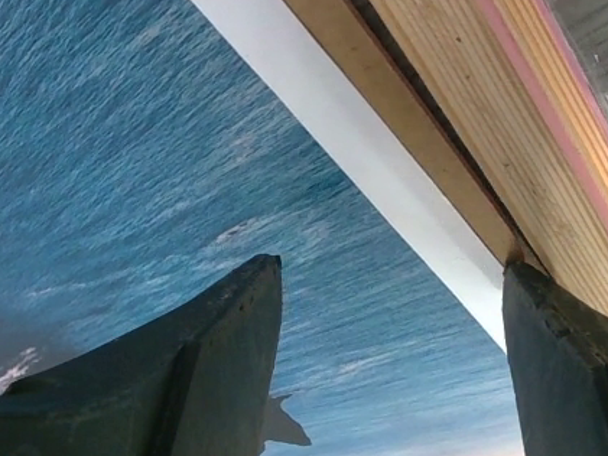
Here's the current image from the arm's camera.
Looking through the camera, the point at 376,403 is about 20.5 cm away.
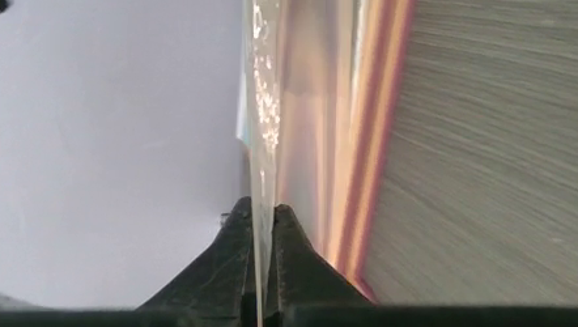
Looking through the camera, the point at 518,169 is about 27.2 cm away.
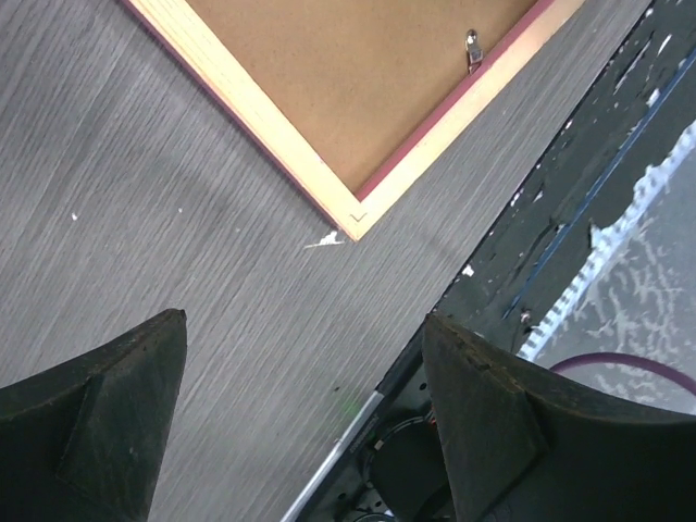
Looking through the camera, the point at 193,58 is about 18.1 cm away.
